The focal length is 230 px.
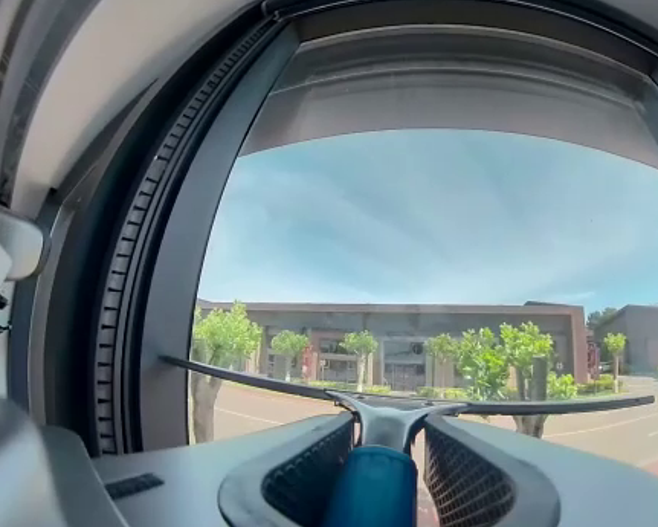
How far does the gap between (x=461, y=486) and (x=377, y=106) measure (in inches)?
19.70

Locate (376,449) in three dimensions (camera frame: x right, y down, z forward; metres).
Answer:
(0.016, 0.076, 0.075)

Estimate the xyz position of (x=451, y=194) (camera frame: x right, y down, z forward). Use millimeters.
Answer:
(176, -108, 309)

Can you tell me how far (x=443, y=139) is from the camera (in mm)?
333

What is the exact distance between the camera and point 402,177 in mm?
347

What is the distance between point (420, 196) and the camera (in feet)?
1.078

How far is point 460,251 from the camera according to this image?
28.7 centimetres

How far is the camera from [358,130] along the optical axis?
389 mm

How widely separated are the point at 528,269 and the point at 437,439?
0.298 meters

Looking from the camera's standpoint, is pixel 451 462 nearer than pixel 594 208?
Yes

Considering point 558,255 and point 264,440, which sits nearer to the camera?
point 264,440

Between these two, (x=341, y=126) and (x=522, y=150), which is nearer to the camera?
(x=522, y=150)

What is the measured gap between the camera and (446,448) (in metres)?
0.060

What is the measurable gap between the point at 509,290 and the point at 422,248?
0.138m

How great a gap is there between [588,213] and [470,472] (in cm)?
41.2

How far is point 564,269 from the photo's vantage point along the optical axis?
22.0 cm

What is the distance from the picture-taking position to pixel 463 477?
4.9 cm

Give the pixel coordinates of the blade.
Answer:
(506, 407)
